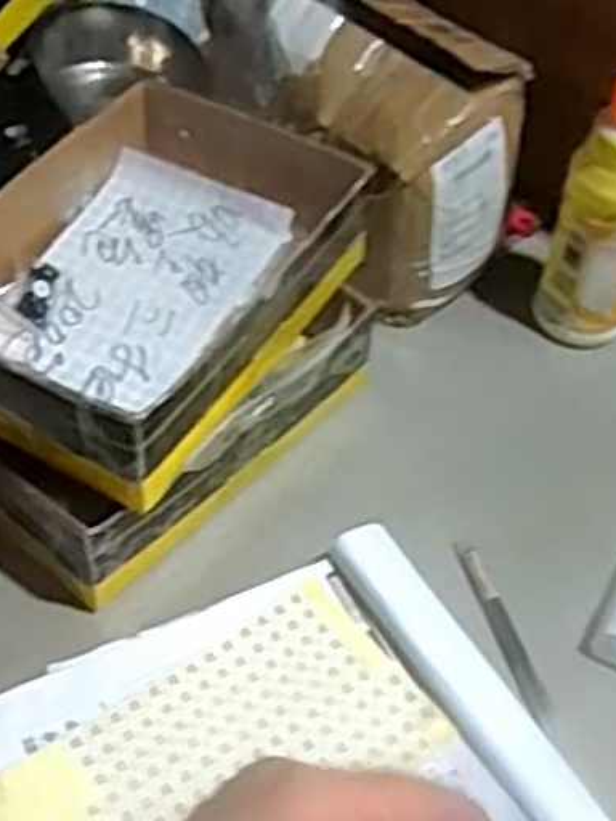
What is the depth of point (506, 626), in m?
0.642
